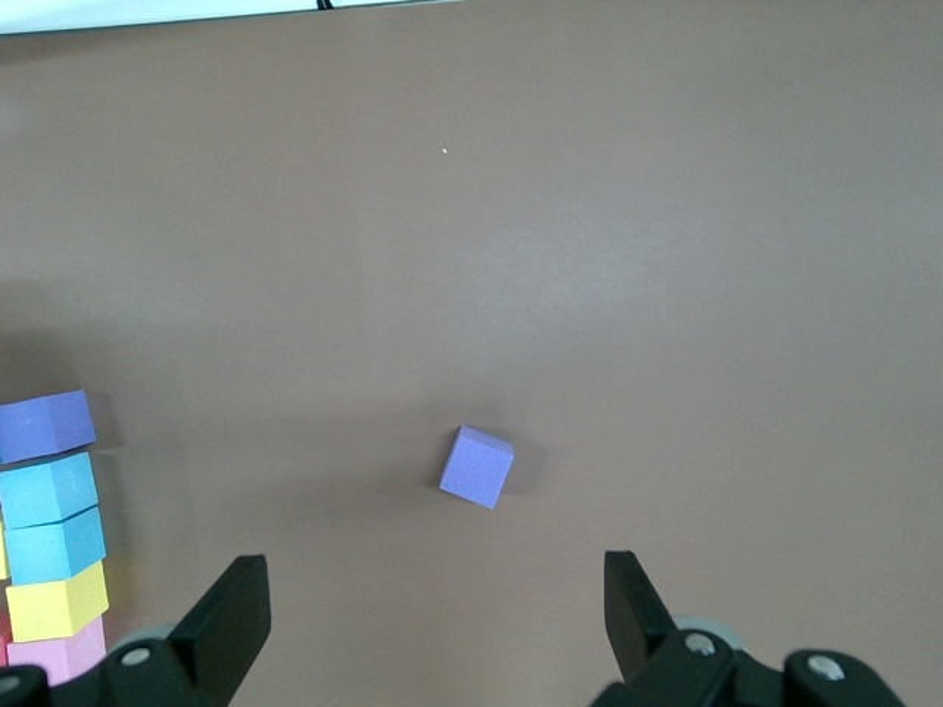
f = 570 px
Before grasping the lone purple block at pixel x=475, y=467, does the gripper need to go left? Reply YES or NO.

NO

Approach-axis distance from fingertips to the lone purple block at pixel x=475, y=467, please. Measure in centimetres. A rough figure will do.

41 cm

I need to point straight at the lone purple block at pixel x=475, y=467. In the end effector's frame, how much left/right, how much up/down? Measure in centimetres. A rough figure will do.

right by 1 cm / down by 10 cm

